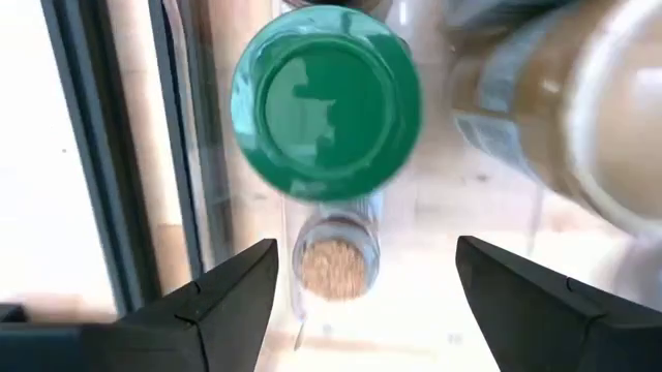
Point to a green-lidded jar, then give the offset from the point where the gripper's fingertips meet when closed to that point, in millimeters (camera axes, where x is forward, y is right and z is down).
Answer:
[325, 101], offset (-39, -12, -38)

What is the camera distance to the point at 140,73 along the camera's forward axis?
0.181 metres

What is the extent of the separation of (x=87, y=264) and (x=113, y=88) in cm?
11.5

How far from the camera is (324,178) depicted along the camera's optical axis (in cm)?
7.6

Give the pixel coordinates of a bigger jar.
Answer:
(564, 114)

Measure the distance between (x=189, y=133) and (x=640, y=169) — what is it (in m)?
0.185

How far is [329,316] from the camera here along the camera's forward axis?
22.4 cm

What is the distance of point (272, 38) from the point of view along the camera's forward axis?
0.069 meters

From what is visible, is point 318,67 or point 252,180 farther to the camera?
point 252,180

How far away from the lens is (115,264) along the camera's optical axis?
0.207 meters

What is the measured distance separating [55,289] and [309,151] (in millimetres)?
251

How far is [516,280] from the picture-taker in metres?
0.076

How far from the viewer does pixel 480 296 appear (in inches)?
3.63

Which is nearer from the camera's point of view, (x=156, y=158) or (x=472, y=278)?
(x=472, y=278)

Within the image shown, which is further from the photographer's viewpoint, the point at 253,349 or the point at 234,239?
the point at 234,239

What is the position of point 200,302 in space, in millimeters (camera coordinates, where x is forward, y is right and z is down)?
(65, -26, 22)

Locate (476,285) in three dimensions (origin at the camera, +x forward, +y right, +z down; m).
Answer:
(0.094, 0.040, 0.027)

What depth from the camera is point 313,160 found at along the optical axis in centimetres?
7.5

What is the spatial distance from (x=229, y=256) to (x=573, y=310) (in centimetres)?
18.9
